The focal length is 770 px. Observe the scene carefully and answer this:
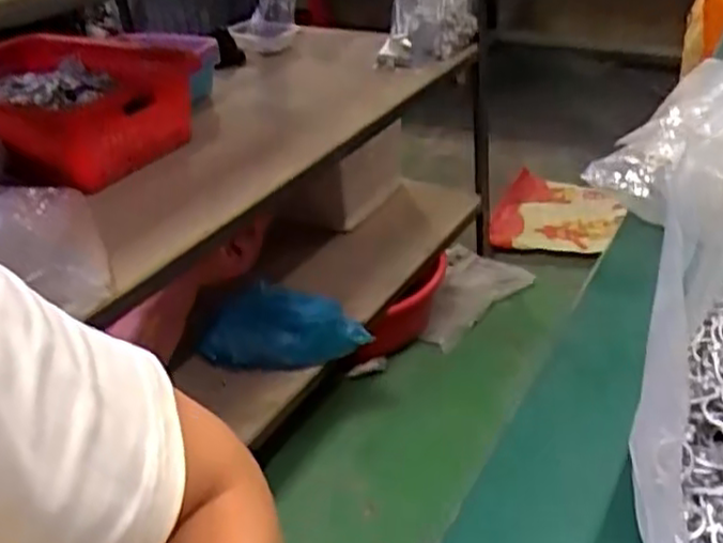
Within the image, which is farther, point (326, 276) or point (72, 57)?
point (326, 276)

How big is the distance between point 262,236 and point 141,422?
1.337m

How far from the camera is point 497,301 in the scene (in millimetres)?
1757

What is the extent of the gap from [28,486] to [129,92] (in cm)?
113.8

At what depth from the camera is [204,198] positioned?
4.037 ft

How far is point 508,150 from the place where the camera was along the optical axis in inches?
99.15

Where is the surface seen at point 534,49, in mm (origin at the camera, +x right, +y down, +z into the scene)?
(507, -652, 2249)

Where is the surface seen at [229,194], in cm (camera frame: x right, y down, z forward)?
(-20.9, -12.3, 121.2)

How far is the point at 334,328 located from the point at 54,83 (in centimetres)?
64.5

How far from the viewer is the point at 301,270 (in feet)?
5.587

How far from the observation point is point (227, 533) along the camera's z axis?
33.7 centimetres

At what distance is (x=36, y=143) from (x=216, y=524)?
966 millimetres

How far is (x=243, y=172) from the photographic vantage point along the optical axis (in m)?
1.214

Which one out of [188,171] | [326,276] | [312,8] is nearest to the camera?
[188,171]

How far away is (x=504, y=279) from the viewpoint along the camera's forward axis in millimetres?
1803

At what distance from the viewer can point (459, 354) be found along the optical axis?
1641mm

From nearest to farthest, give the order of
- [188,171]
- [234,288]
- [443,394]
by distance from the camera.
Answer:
[188,171] → [234,288] → [443,394]

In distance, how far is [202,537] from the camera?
33.2cm

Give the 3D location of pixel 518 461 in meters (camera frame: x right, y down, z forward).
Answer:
(0.104, 0.126, 0.508)

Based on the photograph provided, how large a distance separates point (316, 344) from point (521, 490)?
802 millimetres

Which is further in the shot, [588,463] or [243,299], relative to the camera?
[243,299]
